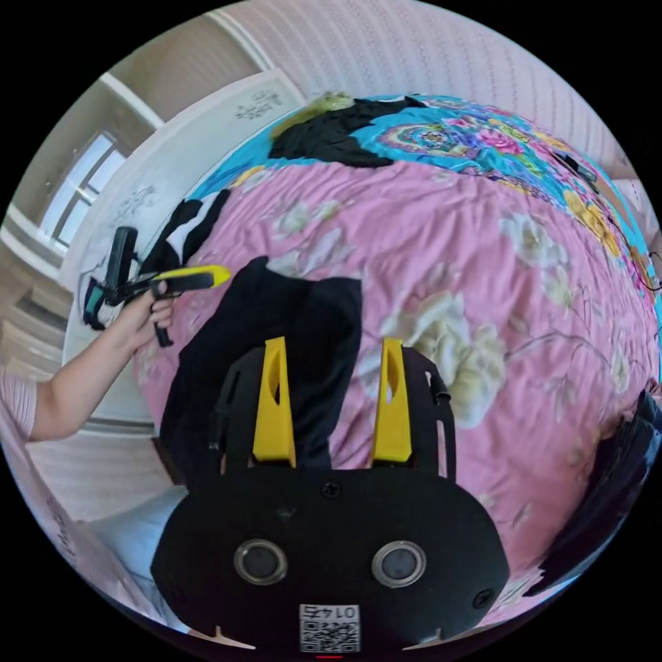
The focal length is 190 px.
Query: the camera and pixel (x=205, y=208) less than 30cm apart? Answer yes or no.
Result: No
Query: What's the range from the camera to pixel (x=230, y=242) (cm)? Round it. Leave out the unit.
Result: 41
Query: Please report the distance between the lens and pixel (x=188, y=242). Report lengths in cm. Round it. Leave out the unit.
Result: 45
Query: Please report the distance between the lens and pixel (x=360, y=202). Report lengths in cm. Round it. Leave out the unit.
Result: 30
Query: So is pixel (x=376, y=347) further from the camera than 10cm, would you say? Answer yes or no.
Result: Yes
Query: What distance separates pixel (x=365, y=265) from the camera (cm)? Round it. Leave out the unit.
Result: 27
